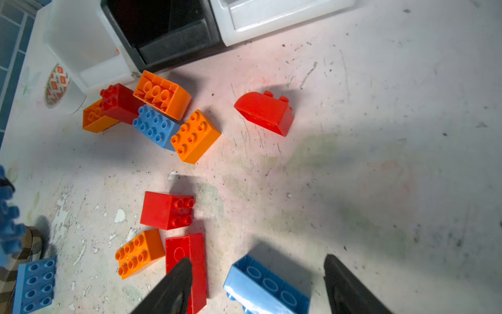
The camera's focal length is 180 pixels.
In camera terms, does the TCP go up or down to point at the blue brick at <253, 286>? down
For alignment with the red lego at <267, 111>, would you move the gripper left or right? right
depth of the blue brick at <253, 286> 134 millimeters
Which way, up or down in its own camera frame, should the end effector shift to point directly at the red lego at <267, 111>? up
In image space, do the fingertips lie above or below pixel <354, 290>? above
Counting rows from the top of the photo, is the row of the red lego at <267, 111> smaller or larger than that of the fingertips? smaller
